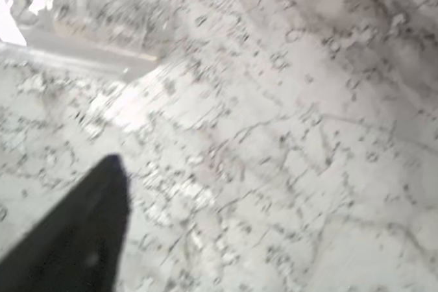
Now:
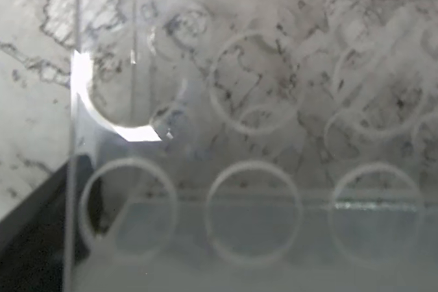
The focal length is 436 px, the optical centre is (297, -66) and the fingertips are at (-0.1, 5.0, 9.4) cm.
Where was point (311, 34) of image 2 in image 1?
out of view
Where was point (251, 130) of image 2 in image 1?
[64, 6]
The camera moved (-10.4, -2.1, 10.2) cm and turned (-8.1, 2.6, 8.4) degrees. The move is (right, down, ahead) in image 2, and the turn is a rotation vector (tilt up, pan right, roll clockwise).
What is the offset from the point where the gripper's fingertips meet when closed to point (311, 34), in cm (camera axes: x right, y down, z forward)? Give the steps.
Same point in image 1: out of view, so can't triangulate
Estimated depth ≈ 9.9 cm
Right of the camera = (x − centre x) × depth ÷ focal length = (311 − 297) × 9.9 ÷ 436 = 0.3 cm
Down from the camera = (y − centre y) × depth ÷ focal length = (34 − (-66)) × 9.9 ÷ 436 = 2.3 cm
Offset = (right, down, depth) − fingertips = (0.3, 2.3, 9.9) − (-0.1, 5.0, 9.4) = (0.4, -2.7, 0.5) cm
Between the fingers? no
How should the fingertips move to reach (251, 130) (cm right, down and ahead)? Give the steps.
Same point in image 1: (64, 6)
Lens distortion: small
With the camera's turn undone = (64, 6) rotated by (8.1, -2.6, -8.4) degrees = (51, -20)
Shift in x = 51 − 251 = -200 px
Pixels from centre = 51 − 297 = -246 px
Depth = (focal length × move right − pixels from centre × move ahead) ÷ shift = (436 × (-10.4) − (-246) × 10.2) ÷ (-200) = (-4534.4 − (-2509.2)) ÷ (-200) = -2025.2 ÷ (-200) = 10.1 cm
Right of the camera ≈ -1.1 cm
Down from the camera ≈ 4.3 cm
Offset = (right, down, depth) − fingertips = (-1.1, 4.3, 10.1) − (-0.1, 5.0, 9.4) = (-1.0, -0.7, 0.7) cm
Between the fingers? maybe
